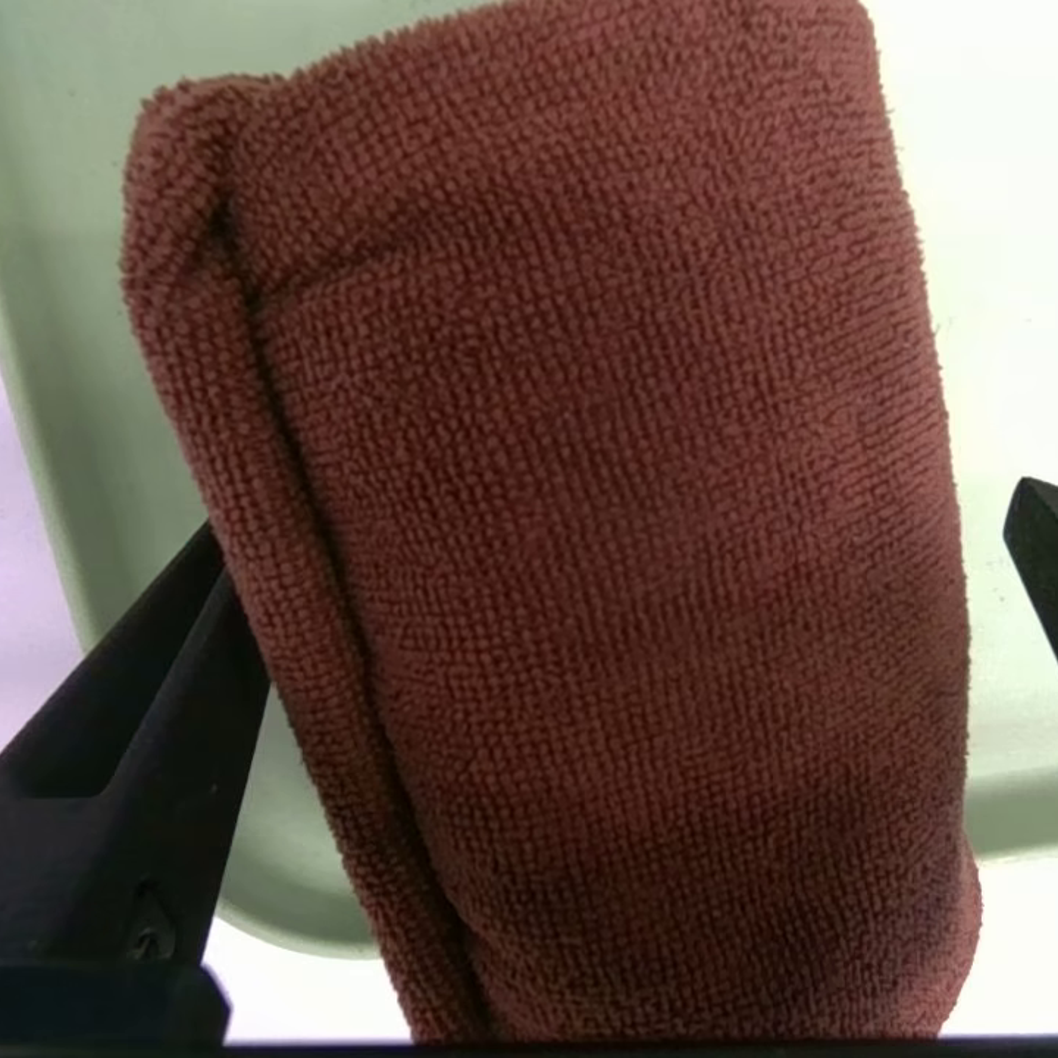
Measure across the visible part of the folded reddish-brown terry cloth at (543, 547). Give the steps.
True span: about 7.2 cm
Endpoints: (241, 596), (951, 481)
Apparent span = sqrt((951 - 241)^2 + (596 - 481)^2) = 719 px
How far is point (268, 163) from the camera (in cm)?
7.7
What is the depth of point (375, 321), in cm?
7.8
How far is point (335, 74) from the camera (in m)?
0.076
